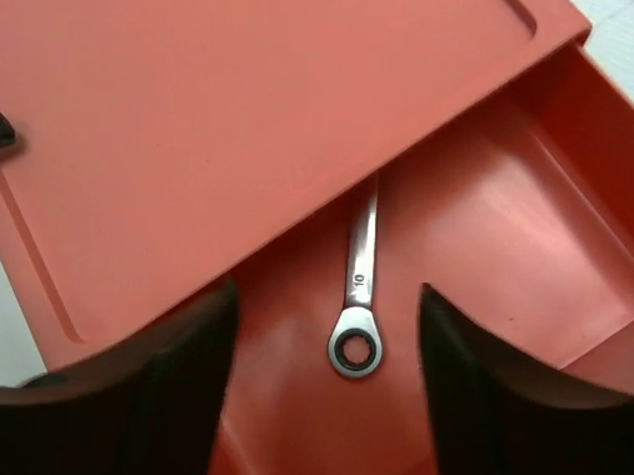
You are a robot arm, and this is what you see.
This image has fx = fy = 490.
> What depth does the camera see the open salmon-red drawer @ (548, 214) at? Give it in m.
0.188 m
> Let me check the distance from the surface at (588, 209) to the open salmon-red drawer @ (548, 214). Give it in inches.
0.6 in
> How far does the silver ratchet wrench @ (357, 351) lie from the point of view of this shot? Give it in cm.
19.6 cm
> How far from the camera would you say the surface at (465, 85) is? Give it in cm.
13.5 cm
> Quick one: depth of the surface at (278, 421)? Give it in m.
0.200 m
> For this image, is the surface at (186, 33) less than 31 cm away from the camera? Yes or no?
Yes
